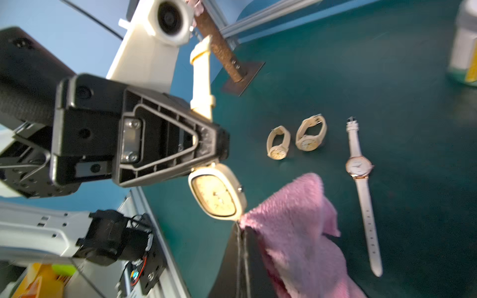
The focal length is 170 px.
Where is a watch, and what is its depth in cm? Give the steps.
Location: (307, 143)
Opposite edges: (303, 150), (320, 114)
Apparent size = sqrt((320 - 303)^2 + (150 - 114)^2) = 40 px
Physical size: about 7.7 cm
Depth = focal length * physical size / apparent size = 170 * 7.7 / 40 = 32.7 cm
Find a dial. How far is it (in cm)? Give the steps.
Location: (211, 190)
Opposite edges: (200, 175), (226, 216)
Apparent size = sqrt((226 - 200)^2 + (216 - 175)^2) = 49 px
Physical size: about 2.7 cm
Depth = focal length * physical size / apparent size = 170 * 2.7 / 49 = 9.4 cm
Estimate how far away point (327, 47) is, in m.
0.44
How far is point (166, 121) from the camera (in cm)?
12.1
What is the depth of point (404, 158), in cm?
22.9
